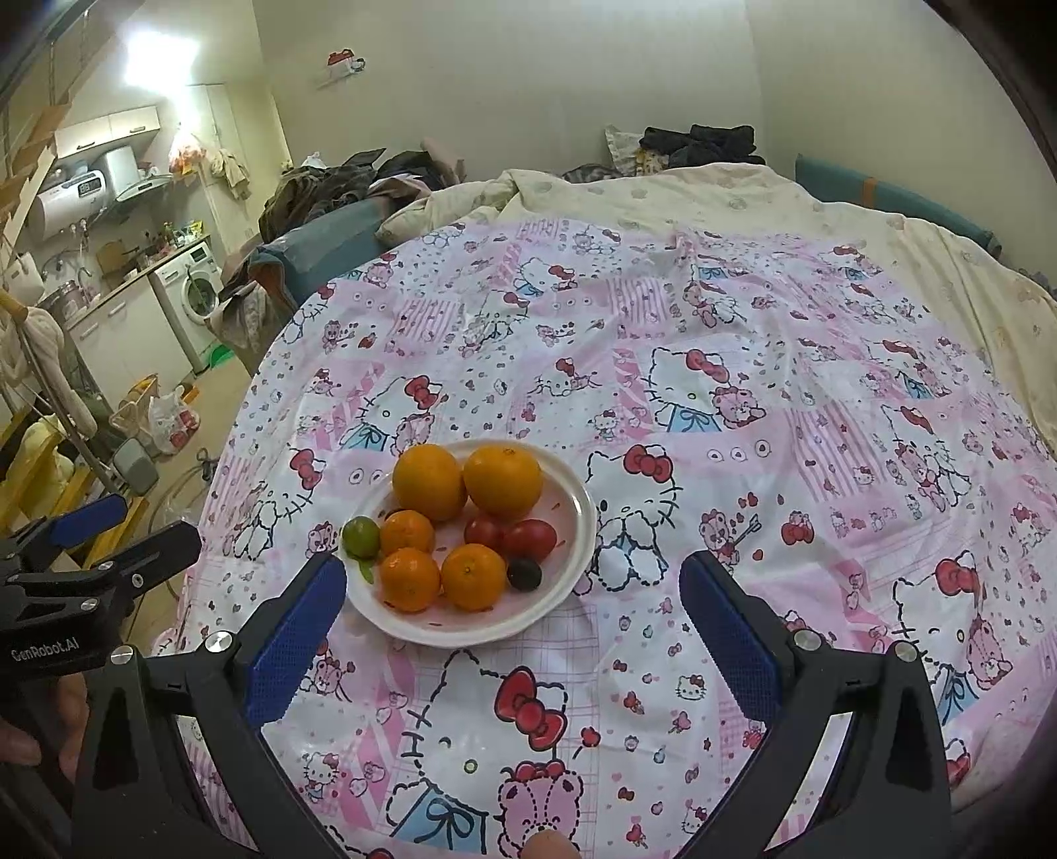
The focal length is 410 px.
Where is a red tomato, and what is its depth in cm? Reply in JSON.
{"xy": [530, 538], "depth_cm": 28.2}
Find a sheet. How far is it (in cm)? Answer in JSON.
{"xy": [758, 401], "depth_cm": 33.6}
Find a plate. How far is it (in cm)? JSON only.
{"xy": [563, 505], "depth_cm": 31.5}
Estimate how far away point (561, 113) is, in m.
1.19
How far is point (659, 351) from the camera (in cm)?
43.4
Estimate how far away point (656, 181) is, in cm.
107.9
